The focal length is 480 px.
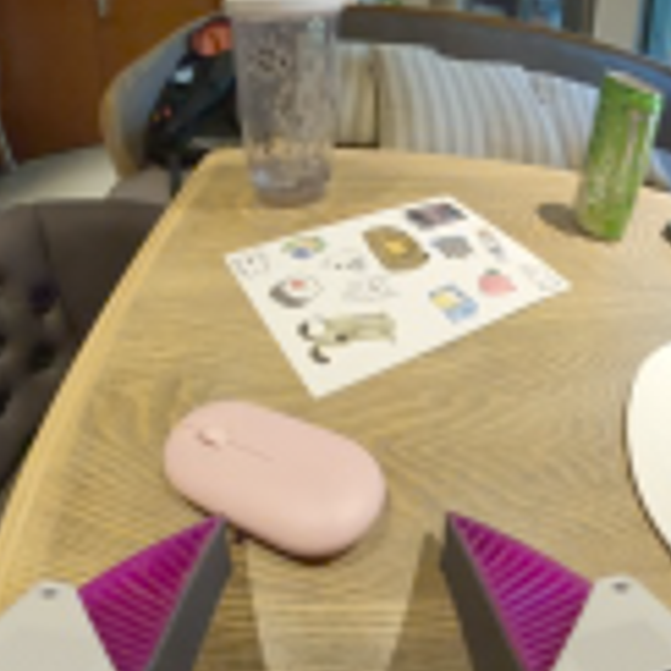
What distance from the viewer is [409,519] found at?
20.4cm

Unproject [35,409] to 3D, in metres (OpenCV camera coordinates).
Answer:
(-0.402, 0.099, 0.551)

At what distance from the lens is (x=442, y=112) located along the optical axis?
3.297ft

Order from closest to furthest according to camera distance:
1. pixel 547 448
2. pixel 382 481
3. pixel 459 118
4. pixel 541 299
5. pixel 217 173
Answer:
pixel 382 481
pixel 547 448
pixel 541 299
pixel 217 173
pixel 459 118

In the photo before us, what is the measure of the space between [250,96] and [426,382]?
25.7 cm

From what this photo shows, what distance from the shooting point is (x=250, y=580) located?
0.182 metres

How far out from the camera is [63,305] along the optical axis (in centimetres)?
57.8

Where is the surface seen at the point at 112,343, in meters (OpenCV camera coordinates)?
(-0.143, 0.005, 0.287)

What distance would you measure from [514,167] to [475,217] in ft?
0.481

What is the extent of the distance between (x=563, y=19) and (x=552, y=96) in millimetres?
1717

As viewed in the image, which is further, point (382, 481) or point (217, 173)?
point (217, 173)

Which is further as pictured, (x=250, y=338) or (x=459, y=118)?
(x=459, y=118)

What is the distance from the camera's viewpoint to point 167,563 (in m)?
0.116

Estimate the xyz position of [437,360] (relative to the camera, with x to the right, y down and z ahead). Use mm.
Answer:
(59, 14, 275)

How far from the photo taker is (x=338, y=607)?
0.572 feet

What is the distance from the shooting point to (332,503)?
18.0 centimetres

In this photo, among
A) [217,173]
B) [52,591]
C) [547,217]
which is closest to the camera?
[52,591]

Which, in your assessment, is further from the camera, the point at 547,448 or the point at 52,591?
the point at 547,448

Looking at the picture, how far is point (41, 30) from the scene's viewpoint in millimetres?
2139

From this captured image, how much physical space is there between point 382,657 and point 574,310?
10.13 inches

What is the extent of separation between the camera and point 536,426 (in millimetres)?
240

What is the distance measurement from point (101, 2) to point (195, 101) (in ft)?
7.008

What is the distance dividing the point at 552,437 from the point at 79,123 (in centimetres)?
331.1
